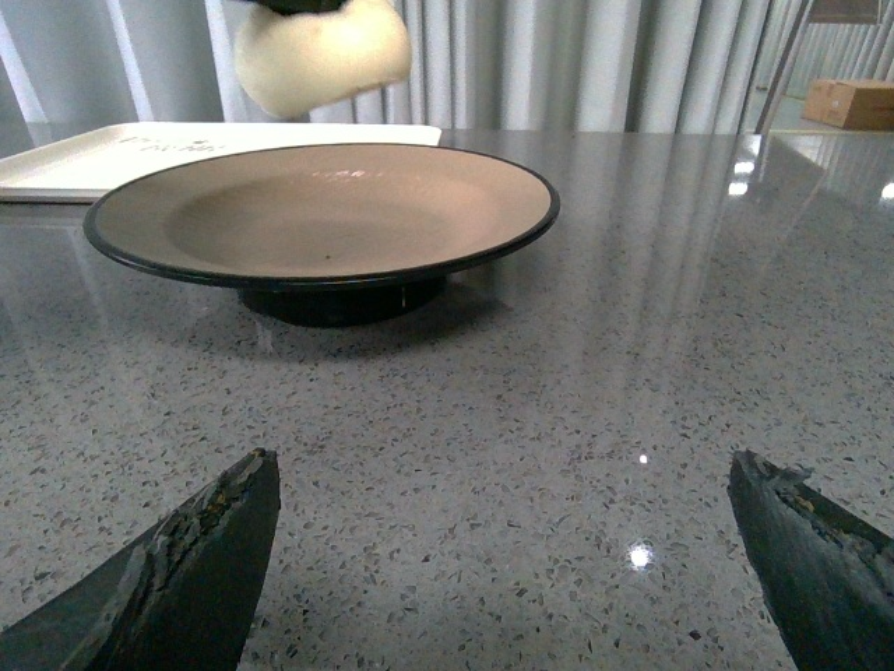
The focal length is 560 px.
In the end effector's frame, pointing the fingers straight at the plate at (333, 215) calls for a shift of 0.078 meters left and 0.033 meters down.
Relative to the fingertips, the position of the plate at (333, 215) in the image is higher.
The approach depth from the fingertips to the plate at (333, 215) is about 0.255 meters.
